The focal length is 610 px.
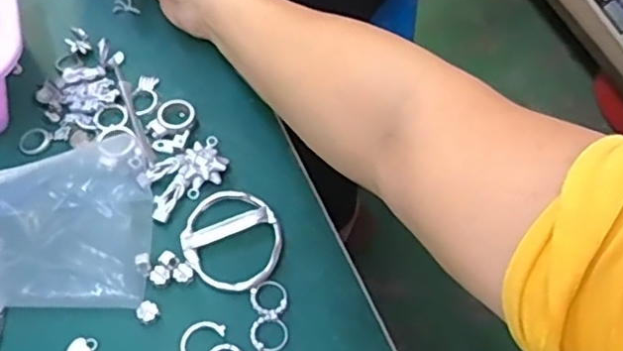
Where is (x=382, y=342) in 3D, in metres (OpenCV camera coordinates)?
(0.040, 0.095, 0.345)

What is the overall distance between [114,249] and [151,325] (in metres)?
0.051

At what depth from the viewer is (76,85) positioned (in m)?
0.431

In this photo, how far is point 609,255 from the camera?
0.658ft

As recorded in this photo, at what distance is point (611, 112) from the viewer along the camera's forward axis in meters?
1.238

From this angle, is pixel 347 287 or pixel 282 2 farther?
pixel 282 2

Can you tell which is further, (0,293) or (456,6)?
(456,6)

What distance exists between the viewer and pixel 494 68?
152.1cm

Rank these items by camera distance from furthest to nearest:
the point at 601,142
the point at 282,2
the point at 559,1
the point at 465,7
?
the point at 465,7 > the point at 559,1 > the point at 282,2 > the point at 601,142

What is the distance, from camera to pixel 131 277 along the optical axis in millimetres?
349

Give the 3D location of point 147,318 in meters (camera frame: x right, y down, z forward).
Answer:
(-0.093, 0.081, 0.338)

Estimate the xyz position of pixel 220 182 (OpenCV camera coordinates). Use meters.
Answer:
(-0.060, 0.005, 0.396)

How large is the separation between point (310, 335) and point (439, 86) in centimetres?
15.5

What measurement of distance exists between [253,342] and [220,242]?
0.066 meters

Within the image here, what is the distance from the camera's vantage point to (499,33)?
4.919 feet

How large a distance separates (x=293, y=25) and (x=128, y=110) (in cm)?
13.1

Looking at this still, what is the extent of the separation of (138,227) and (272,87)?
0.122 meters

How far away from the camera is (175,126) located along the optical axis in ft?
1.350

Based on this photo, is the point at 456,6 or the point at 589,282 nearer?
the point at 589,282

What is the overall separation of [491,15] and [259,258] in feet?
4.287

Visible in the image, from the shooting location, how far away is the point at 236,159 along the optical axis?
1.342 feet

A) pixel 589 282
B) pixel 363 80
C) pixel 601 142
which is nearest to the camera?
pixel 589 282

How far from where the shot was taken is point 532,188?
0.235 metres
